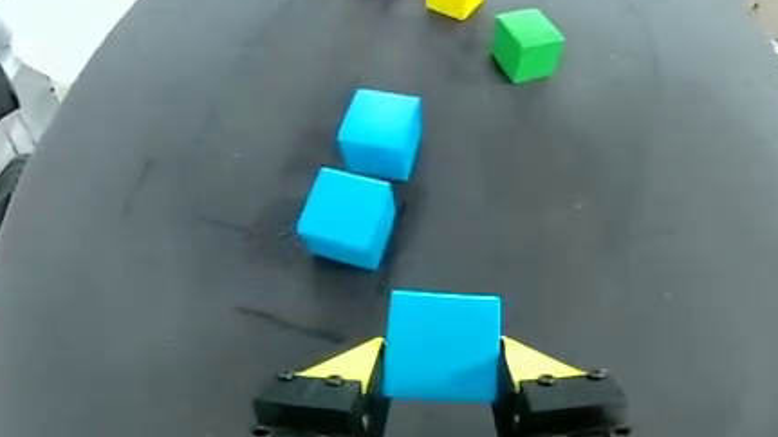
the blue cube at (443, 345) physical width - 3.1 centimetres
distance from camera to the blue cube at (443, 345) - 9.8 centimetres
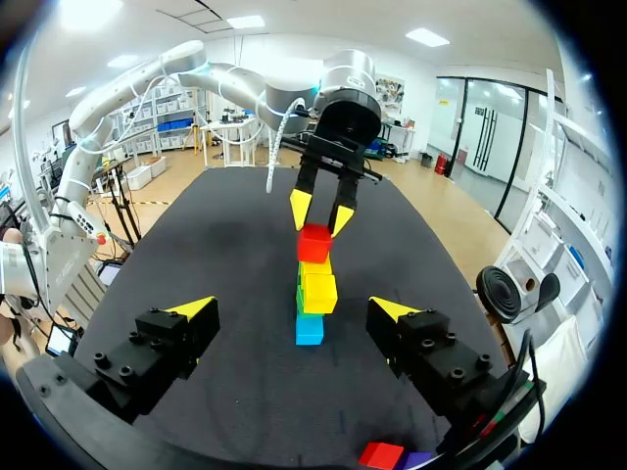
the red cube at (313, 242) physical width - 3.4 centimetres
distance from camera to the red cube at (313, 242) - 20.8 centimetres
